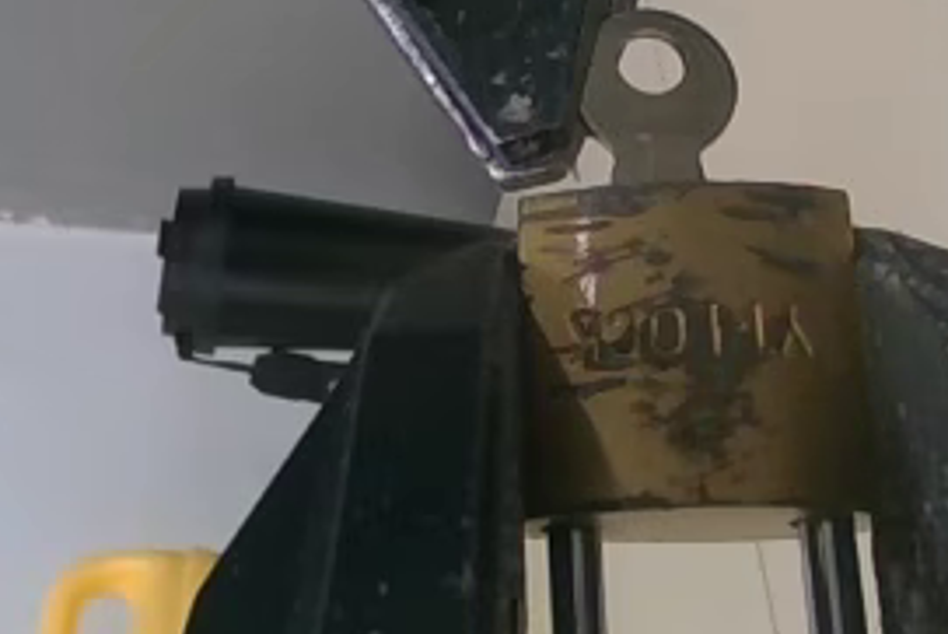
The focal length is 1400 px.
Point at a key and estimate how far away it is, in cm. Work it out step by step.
Location: (645, 99)
Edges: (585, 96), (736, 96)
Size in the image = 736 - 585 = 151 px
True size: about 1.1 cm
Distance from the camera = focal length * true size / size in the image = 1400 * 1.1 / 151 = 10.2 cm
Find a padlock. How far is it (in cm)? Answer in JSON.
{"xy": [683, 355], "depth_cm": 8.9}
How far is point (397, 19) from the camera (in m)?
0.11
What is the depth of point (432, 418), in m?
0.07
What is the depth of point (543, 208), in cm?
9.9
